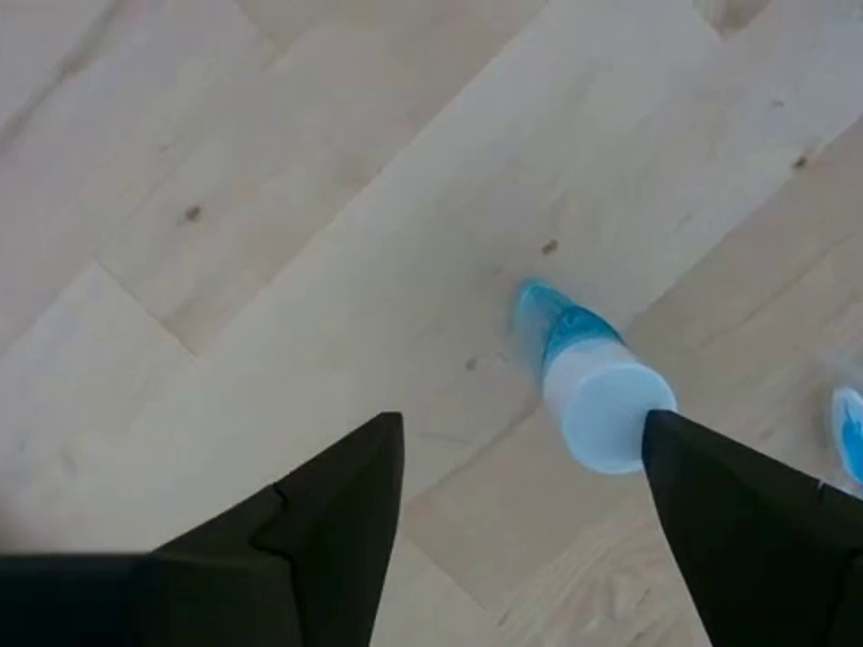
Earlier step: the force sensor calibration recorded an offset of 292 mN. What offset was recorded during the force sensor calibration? 292 mN
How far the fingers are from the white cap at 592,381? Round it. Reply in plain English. Measured at the fingertips, my distance to the white cap at 592,381 is 2 cm.
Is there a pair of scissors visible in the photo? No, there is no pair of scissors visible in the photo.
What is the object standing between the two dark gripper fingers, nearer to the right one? A blue bottle with a white cap
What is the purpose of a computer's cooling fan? A cooling fan moves air to carry heat away from the computer's components.
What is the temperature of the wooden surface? The temperature of the surface cannot be determined from the photo.
